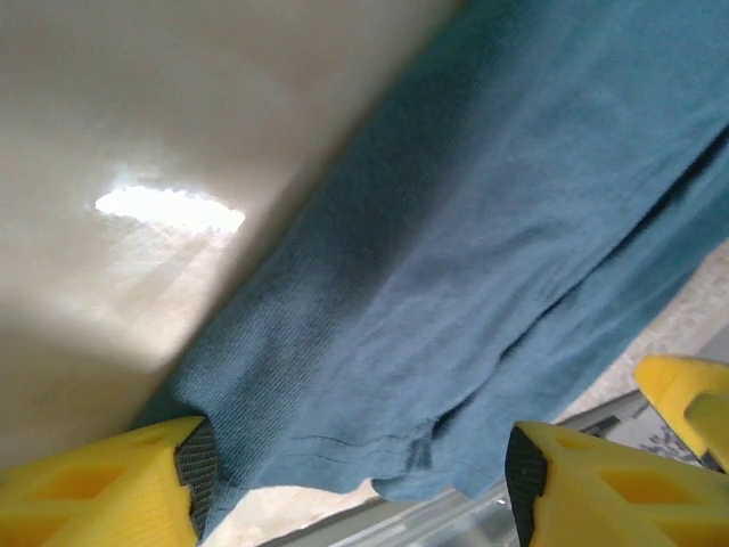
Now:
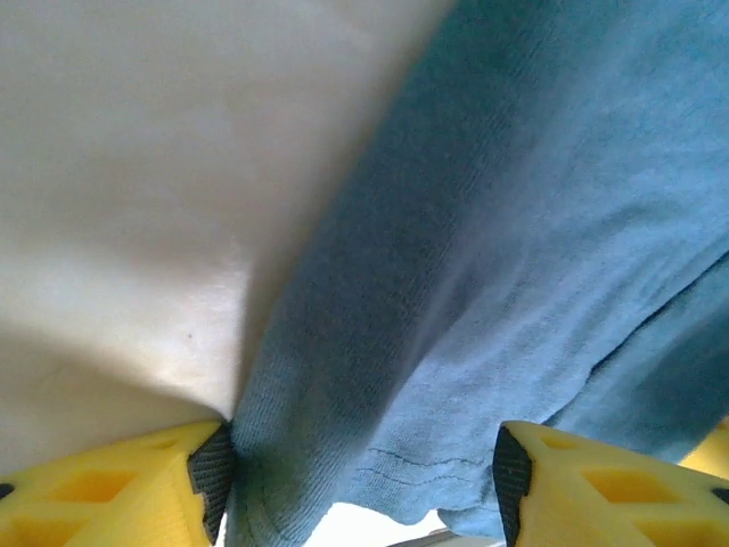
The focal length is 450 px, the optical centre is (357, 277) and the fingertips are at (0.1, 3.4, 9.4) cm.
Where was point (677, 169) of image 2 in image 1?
[566, 199]
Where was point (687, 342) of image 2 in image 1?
[575, 328]
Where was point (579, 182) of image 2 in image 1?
[490, 214]
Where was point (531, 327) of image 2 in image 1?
[451, 326]
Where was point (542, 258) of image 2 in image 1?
[462, 273]
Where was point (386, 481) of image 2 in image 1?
[329, 462]
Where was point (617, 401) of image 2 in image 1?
[522, 378]
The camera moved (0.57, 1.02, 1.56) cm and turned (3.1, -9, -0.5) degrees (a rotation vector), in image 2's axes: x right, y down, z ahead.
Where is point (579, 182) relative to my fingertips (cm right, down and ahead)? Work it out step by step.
Match in image 1: (490, 214)
Lens distortion: small
With the camera's turn undone = (490, 214) rotated by (-3.1, 9, 0.5) degrees = (571, 237)
Disparity in y = 237 − 182 = 55 px
Pixels from centre = 237 − 277 = -40 px
Depth = (focal length × move down − pixels from centre × move ahead) ÷ disparity = (450 × 1.02 − (-40) × 1.56) ÷ 55 = (459 − (-62.4)) ÷ 55 = 521.4 ÷ 55 = 9.5 cm
Right of the camera = (x − centre x) × depth ÷ focal length = (579 − 357) × 9.5 ÷ 450 = 4.7 cm
Down from the camera = (y − centre y) × depth ÷ focal length = (182 − 277) × 9.5 ÷ 450 = -2.0 cm
Offset = (right, down, depth) − fingertips = (4.7, -2.0, 9.5) − (0.1, 3.4, 9.4) = (4.6, -5.4, 0.1) cm
Would closing now pinch that exact spot? no
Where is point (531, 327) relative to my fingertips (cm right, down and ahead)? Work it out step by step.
Match in image 1: (451, 326)
Lens distortion: small
With the camera's turn undone = (451, 326) rotated by (-3.1, 9, 0.5) degrees = (528, 355)
Disparity in y = 355 − 327 = 28 px
Pixels from centre = 355 − 277 = 78 px
Depth = (focal length × move down − pixels from centre × move ahead) ÷ disparity = (450 × 1.02 − 78 × 1.56) ÷ 28 = (459 − 121.68) ÷ 28 = 337.32 ÷ 28 = 12.0 cm
Right of the camera = (x − centre x) × depth ÷ focal length = (531 − 357) × 12.0 ÷ 450 = 4.6 cm
Down from the camera = (y − centre y) × depth ÷ focal length = (327 − 277) × 12.0 ÷ 450 = 1.3 cm
Offset = (right, down, depth) − fingertips = (4.6, 1.3, 12.0) − (0.1, 3.4, 9.4) = (4.5, -2.1, 2.6) cm
Would closing now pinch that exact spot? no
